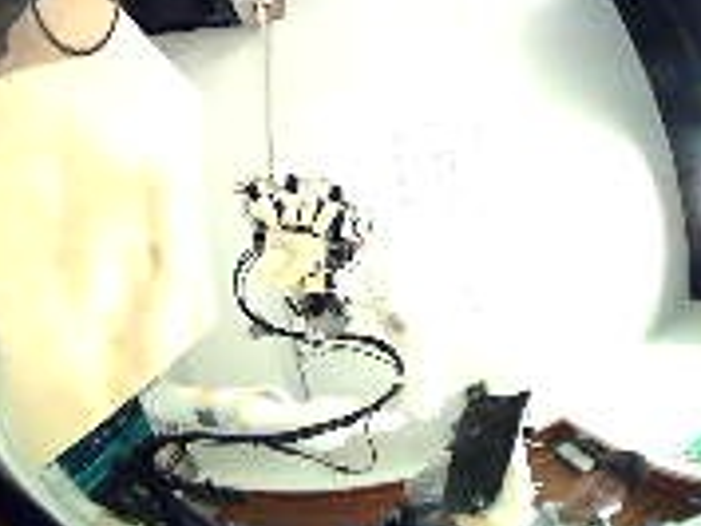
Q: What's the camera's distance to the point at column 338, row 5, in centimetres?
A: 123cm
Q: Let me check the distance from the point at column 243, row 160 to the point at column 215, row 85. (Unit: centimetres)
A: 43cm
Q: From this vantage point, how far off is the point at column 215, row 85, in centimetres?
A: 130cm
